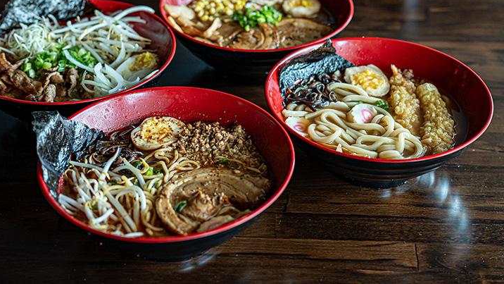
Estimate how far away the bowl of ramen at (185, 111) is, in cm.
49.7
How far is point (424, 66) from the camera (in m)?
0.573
